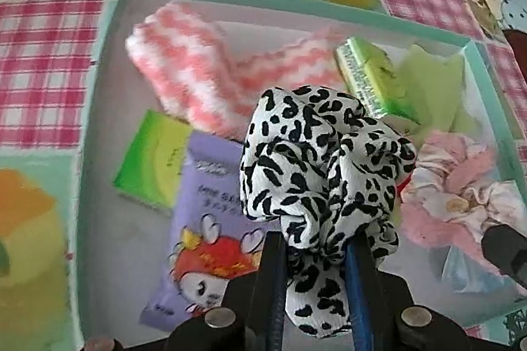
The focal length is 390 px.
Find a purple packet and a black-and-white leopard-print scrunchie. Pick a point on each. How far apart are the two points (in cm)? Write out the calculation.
Purple packet: at (215, 244), depth ≈ 17.0 cm
Black-and-white leopard-print scrunchie: at (321, 167), depth ≈ 12.0 cm
Offset in the image plane ≈ 6.1 cm
Depth offset = 17.0 - 12.0 = 5.0 cm
Straight-line distance = √(offset in the image plane² + depth offset²) = √(6.1² + 5.0²) = 7.9 cm
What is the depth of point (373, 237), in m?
0.116
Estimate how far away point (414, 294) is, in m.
0.226
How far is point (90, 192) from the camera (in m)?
0.178
